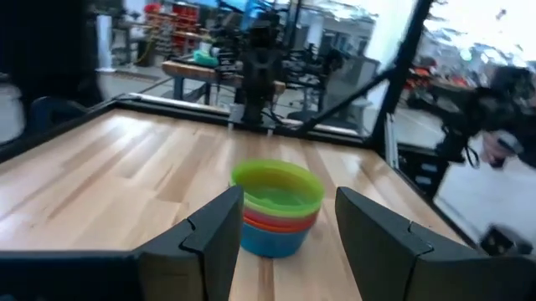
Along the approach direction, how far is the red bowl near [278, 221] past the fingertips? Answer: Roughly 152 millimetres ahead of the tips.
